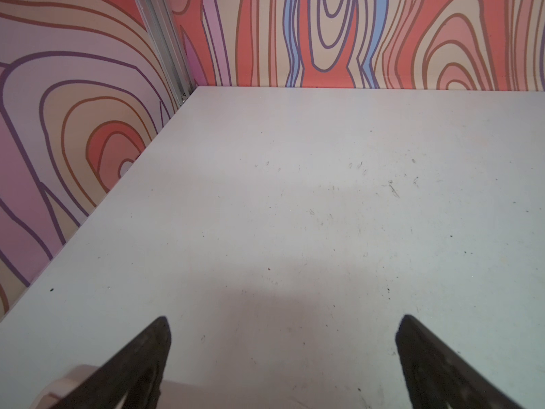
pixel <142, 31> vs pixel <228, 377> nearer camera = pixel <228, 377>
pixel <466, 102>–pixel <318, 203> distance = 28.3 cm
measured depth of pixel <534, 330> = 14.6 cm
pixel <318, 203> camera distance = 23.1 cm
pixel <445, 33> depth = 32.7 cm
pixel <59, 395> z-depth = 14.1 cm
